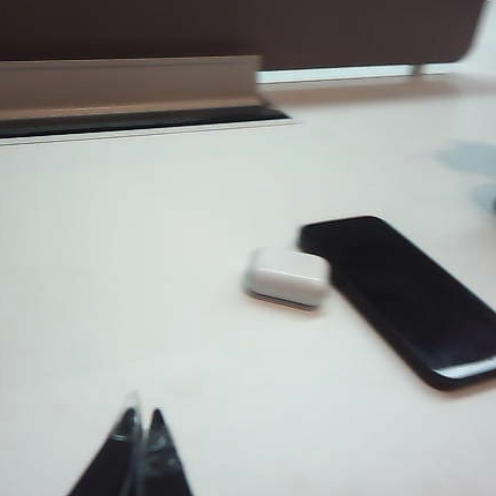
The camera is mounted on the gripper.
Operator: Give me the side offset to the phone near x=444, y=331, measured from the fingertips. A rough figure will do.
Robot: Right 16 cm
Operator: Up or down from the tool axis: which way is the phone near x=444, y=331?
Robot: Down
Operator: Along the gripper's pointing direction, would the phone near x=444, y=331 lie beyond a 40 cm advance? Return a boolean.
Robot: False
